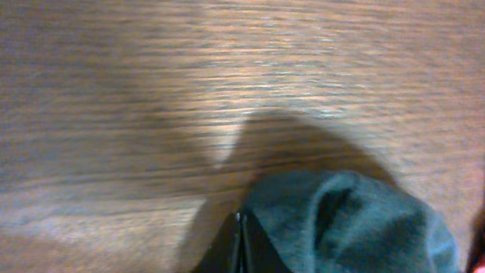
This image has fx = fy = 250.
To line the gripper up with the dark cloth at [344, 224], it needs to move 4.2 centimetres right.
